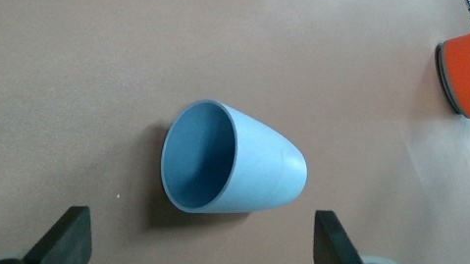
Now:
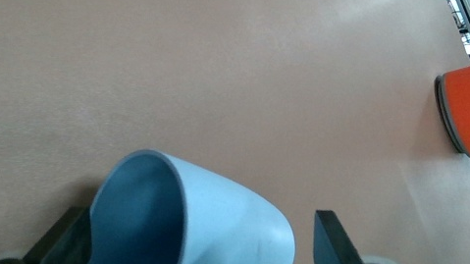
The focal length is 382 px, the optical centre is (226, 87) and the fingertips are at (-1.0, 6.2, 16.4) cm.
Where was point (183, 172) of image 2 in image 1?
[233, 114]
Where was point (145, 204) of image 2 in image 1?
[200, 142]
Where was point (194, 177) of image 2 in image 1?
[239, 119]
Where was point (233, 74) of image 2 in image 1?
[255, 51]
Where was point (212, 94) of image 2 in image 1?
[240, 69]
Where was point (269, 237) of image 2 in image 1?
[289, 162]
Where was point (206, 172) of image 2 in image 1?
[246, 116]
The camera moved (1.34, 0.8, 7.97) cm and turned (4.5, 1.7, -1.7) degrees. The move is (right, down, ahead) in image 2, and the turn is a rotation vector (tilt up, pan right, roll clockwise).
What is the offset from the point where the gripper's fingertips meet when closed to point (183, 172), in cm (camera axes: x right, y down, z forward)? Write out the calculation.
In image 1: (233, 114)
Lens distortion: small
With the camera's turn undone = (233, 114) rotated by (-4.5, -1.7, 1.7) degrees = (220, 144)
Parallax in x = 220 - 183 = 37 px
Pixels from centre = 220 - 226 = -6 px
Depth = (focal length × move right - pixels from centre × move ahead) / parallax = (382 × 1.34 - (-6) × 7.97) / 37 = (511.88 - (-47.82)) / 37 = 559.7 / 37 = 15.1 cm
Right of the camera = (x - centre x) × depth / focal length = (183 - 226) × 15.1 / 382 = -1.7 cm
Down from the camera = (y - centre y) × depth / focal length = (172 - 87) × 15.1 / 382 = 3.4 cm
Offset = (right, down, depth) - fingertips = (-1.7, 3.4, 15.1) - (-1.0, 6.2, 16.4) = (-0.7, -2.8, -1.3) cm
Between the fingers? no
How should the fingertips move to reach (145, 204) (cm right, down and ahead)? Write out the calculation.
In image 1: (200, 142)
Lens distortion: small
With the camera's turn undone = (200, 142) rotated by (-4.5, -1.7, 1.7) degrees = (186, 172)
Parallax in x = 186 - 145 = 41 px
Pixels from centre = 186 - 226 = -40 px
Depth = (focal length × move right - pixels from centre × move ahead) / parallax = (382 × 1.34 - (-40) × 7.97) / 41 = (511.88 - (-318.8)) / 41 = 830.68 / 41 = 20.3 cm
Right of the camera = (x - centre x) × depth / focal length = (145 - 226) × 20.3 / 382 = -4.3 cm
Down from the camera = (y - centre y) × depth / focal length = (204 - 87) × 20.3 / 382 = 6.2 cm
Offset = (right, down, depth) - fingertips = (-4.3, 6.2, 20.3) - (-1.0, 6.2, 16.4) = (-3.3, 0.0, 3.9) cm
Between the fingers? no
